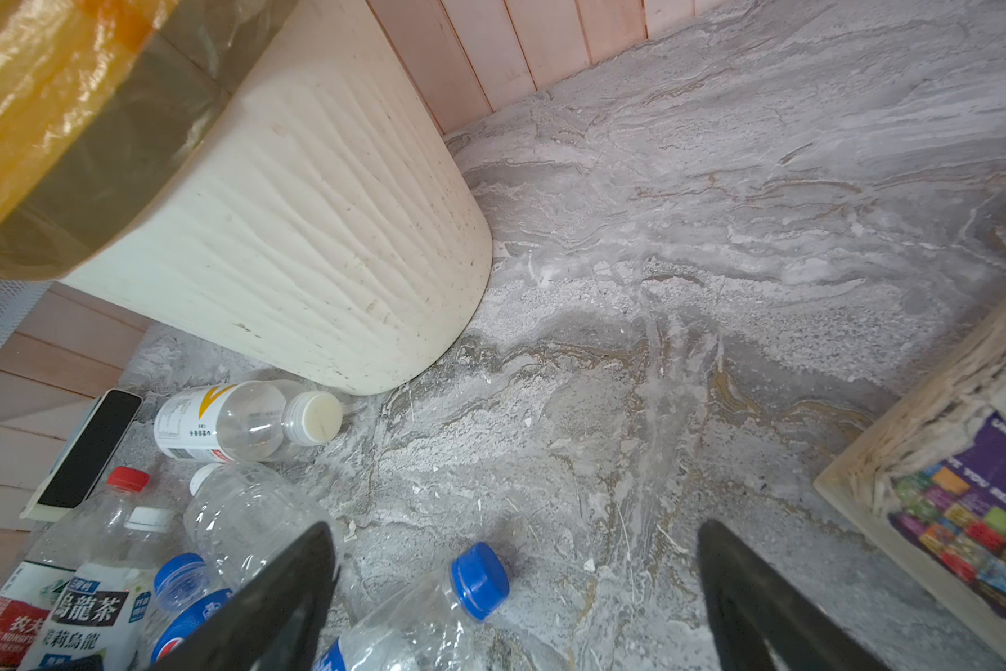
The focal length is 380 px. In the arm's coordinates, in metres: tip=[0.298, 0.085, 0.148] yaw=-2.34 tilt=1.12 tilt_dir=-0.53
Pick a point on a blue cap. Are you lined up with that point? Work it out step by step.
Blue cap: pixel (481, 585)
Going straight down, the gripper lands at: (625, 568)
Gap right in the image ≈ -0.065 m
Gap up in the image ≈ -0.006 m
Image right, in the arm's axes = (cos(yaw), sin(yaw)) = (cos(-2.34), sin(-2.34)) = (-0.696, -0.718)
Image up, in the arm's axes = (-sin(yaw), cos(yaw)) = (0.718, -0.696)
Move = gap right × image right + gap up × image up = -0.065 × (-0.696, -0.718) + (-0.006) × (0.718, -0.696) = (0.041, 0.051) m
New position = tip + move = (0.298, 0.085) + (0.041, 0.051) = (0.339, 0.136) m
Distance to move = √(0.041² + 0.051²) = 0.065 m
Lined up (within 0.02 m)? 0.065 ≥ 0.02, so no
